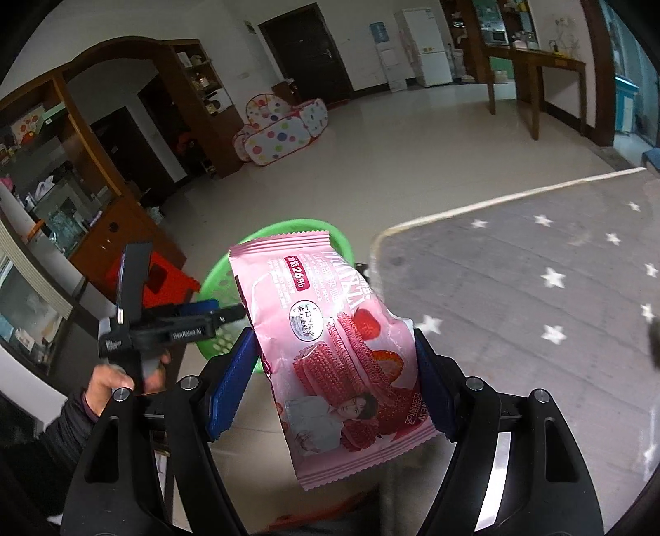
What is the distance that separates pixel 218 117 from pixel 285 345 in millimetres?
3579

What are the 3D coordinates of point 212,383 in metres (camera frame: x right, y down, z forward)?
(-0.039, 0.038, 0.070)

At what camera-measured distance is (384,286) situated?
0.253 meters

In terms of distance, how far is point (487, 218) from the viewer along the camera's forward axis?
26.0 centimetres

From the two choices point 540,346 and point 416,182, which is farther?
point 416,182

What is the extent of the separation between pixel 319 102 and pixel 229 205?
5.657 feet

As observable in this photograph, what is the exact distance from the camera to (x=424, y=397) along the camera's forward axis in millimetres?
86

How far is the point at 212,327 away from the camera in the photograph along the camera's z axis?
21.3 cm

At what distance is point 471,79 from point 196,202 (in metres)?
4.598

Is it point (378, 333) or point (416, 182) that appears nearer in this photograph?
point (378, 333)

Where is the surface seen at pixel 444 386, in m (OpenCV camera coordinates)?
(0.037, 0.039, 0.071)

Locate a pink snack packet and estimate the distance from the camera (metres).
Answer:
(330, 342), 0.102 metres

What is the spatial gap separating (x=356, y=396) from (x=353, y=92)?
4.728 meters

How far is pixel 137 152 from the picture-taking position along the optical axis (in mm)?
3047

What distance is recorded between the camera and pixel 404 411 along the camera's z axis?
0.297 feet

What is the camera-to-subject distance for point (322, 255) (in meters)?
0.130

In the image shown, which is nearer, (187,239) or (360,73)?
(187,239)

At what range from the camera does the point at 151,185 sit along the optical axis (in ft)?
11.293
